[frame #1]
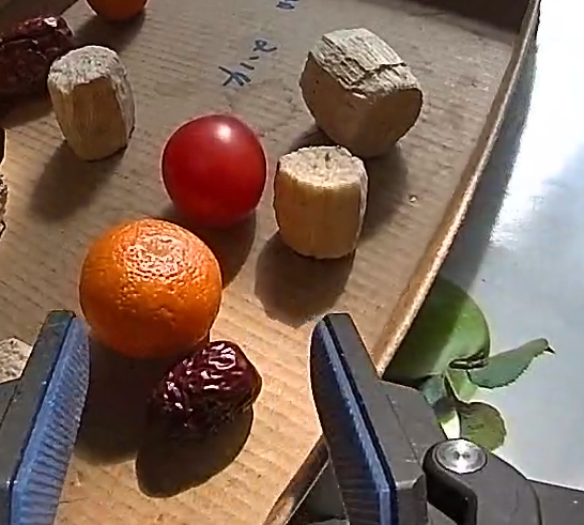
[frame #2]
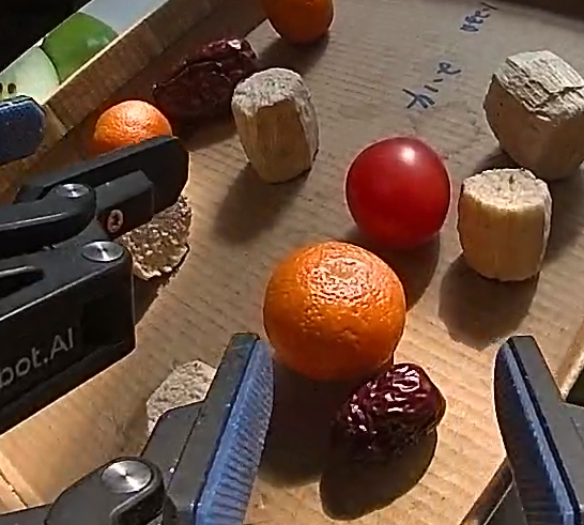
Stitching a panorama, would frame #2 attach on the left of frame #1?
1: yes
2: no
1
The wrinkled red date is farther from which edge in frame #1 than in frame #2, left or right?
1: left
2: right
2
